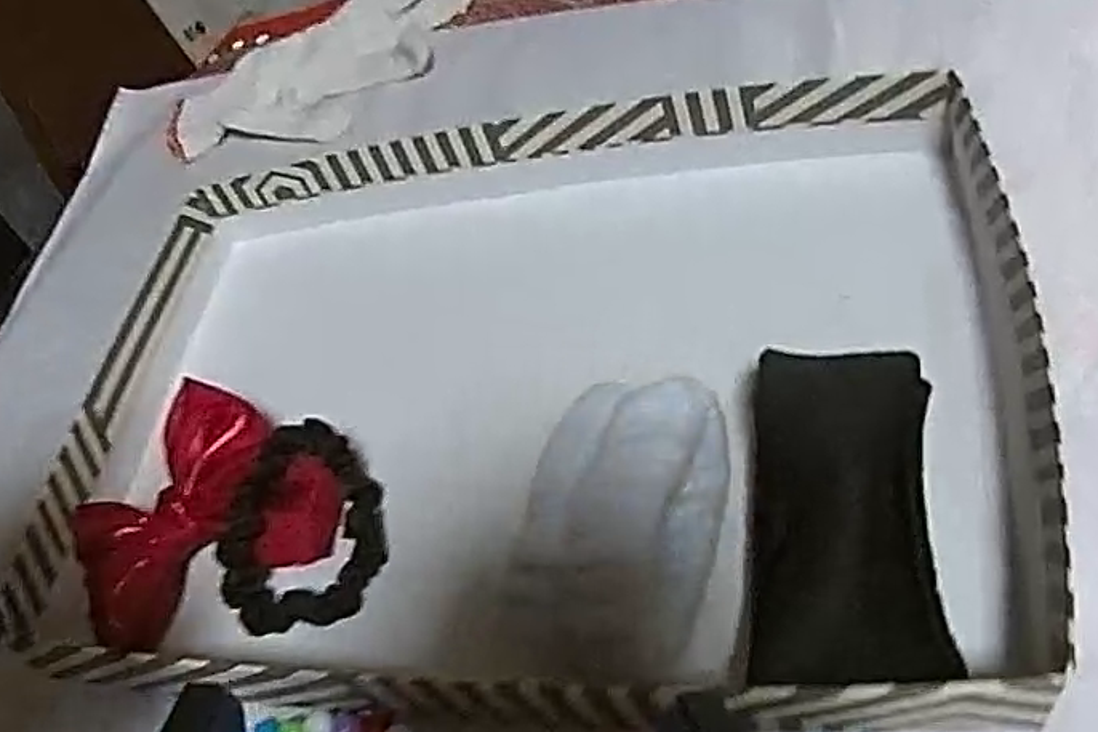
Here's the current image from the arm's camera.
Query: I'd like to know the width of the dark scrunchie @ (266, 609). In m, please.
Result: approx. 0.053 m
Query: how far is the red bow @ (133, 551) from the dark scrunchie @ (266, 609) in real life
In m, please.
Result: approx. 0.059 m
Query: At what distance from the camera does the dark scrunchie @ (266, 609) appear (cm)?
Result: approx. 31.1 cm
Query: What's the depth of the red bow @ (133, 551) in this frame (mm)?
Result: approx. 333 mm
